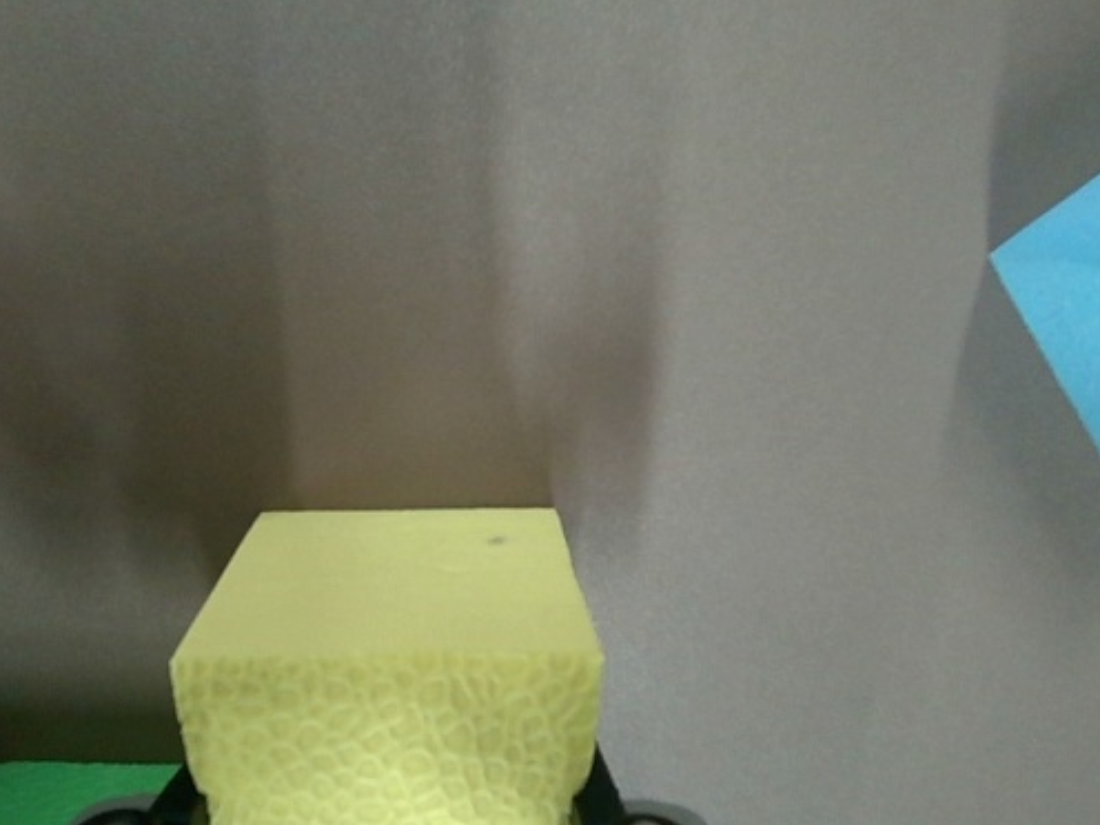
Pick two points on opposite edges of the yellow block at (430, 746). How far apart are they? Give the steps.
Real span ≈ 5.8 cm
Edges: (185, 746), (593, 746)
Span in pixels = 593 - 185 = 408 px
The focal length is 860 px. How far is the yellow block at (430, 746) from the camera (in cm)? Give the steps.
Depth = focal length * real span / span in pixels = 860 * 5.8 / 408 = 12.2 cm
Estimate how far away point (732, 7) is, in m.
0.149
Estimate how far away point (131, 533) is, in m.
0.176
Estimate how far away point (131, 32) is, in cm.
14.8
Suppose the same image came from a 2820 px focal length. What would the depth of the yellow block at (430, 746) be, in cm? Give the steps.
Depth = focal length * real span / span in pixels = 2820 * 5.8 / 408 = 40.1 cm
